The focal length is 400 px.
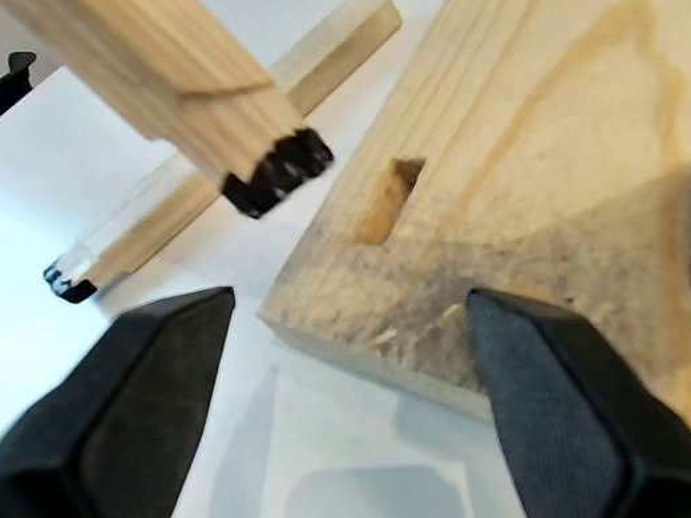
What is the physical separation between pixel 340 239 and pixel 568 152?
0.223 feet

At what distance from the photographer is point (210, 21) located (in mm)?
92

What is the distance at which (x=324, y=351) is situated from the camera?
0.122 meters

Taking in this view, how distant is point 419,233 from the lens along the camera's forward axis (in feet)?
0.387

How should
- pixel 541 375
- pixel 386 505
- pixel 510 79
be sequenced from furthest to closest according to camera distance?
pixel 510 79
pixel 386 505
pixel 541 375

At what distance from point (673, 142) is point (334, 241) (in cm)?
9.1

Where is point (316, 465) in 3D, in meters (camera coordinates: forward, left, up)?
(0.112, 0.008, -0.059)

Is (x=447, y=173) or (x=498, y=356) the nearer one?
(x=498, y=356)

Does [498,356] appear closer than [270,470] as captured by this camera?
Yes

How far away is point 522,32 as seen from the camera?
0.154 metres

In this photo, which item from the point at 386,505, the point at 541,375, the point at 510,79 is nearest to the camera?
the point at 541,375

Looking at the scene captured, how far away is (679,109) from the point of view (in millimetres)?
106

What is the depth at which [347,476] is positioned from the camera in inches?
4.21

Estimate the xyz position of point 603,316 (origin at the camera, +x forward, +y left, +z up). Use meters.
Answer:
(0.085, -0.054, -0.012)

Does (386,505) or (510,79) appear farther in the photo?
(510,79)

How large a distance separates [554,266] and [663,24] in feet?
0.305

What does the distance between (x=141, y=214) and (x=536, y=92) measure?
0.594ft

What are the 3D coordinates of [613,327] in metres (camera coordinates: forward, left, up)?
(0.084, -0.055, -0.014)

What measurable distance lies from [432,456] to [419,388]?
0.056 feet

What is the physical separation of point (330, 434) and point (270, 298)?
0.150ft

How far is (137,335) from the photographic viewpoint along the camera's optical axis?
0.067m

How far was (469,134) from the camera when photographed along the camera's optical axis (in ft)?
0.437

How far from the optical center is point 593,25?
0.141 metres
